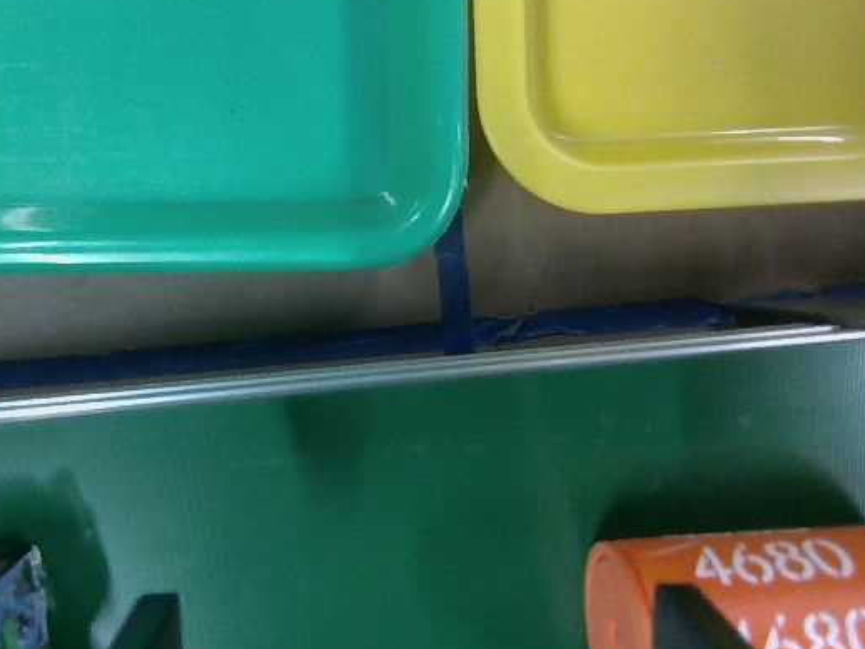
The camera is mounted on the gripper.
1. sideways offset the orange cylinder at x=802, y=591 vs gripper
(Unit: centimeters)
right: 8.7 cm
